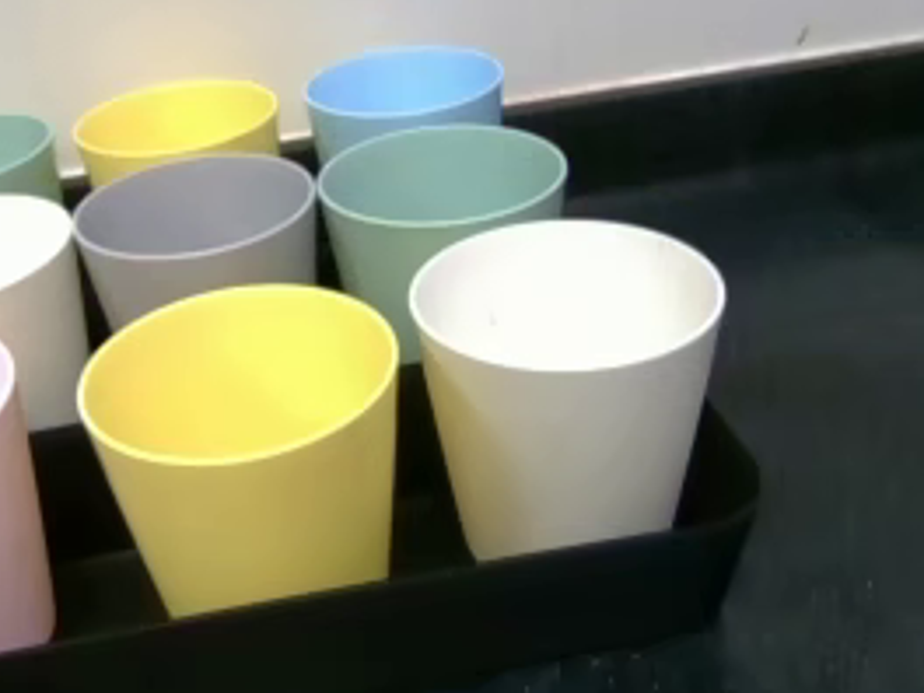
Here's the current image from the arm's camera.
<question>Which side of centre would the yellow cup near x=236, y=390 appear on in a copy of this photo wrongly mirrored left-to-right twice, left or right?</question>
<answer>left</answer>
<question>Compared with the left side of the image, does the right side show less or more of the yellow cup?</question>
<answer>less</answer>
